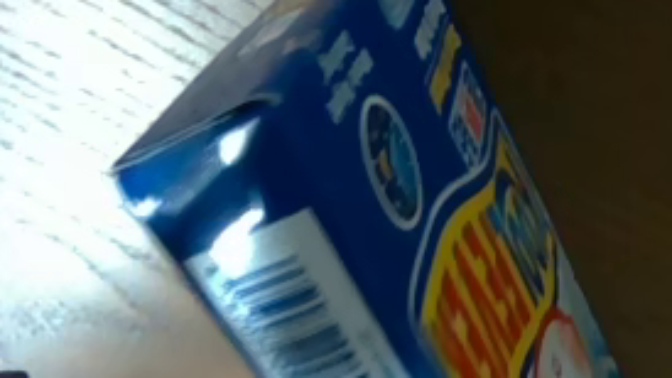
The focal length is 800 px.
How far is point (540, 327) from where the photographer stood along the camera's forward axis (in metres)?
0.158

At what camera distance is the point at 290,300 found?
10.3cm

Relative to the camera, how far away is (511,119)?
194mm

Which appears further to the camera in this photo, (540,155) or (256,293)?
(540,155)

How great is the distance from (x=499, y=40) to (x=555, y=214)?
0.049 meters

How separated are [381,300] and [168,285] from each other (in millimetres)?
140

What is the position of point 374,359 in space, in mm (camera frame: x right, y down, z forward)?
(5, 22, 107)

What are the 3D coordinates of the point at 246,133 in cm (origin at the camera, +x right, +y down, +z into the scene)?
(-1.0, -0.7, 9.6)

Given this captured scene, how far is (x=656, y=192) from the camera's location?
0.645 ft

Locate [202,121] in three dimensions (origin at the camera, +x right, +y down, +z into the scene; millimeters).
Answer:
(-16, -8, 101)

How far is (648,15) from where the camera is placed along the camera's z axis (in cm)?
17.7

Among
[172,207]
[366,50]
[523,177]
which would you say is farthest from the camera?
[523,177]

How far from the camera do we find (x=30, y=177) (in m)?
0.225

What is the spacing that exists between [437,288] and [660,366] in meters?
0.132

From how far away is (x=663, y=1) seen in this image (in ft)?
0.573

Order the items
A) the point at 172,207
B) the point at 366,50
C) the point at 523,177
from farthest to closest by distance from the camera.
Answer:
1. the point at 523,177
2. the point at 366,50
3. the point at 172,207

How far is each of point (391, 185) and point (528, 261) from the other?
61 mm

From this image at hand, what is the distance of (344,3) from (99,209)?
126 mm

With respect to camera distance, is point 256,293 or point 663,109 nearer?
point 256,293

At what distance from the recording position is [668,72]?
7.16 inches

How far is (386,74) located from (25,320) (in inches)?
6.63

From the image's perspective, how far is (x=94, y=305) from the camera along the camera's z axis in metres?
0.242

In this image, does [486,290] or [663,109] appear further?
[663,109]
